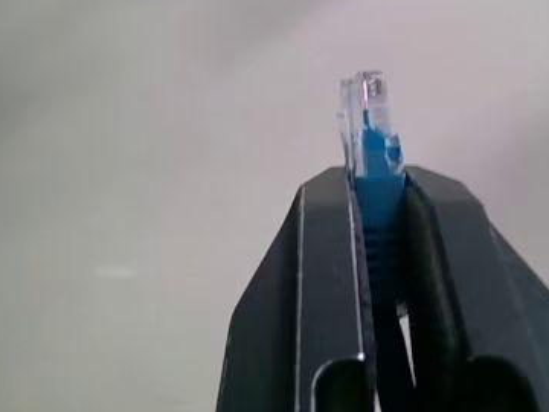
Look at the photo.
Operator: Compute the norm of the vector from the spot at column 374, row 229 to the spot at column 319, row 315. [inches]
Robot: 1.0 inches.
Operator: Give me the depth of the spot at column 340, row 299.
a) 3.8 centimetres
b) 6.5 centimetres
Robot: b
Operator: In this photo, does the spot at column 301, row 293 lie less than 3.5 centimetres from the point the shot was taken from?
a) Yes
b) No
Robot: b
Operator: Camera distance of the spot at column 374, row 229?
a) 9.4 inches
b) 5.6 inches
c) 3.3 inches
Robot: c
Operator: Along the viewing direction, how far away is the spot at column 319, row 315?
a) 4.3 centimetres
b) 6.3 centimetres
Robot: b
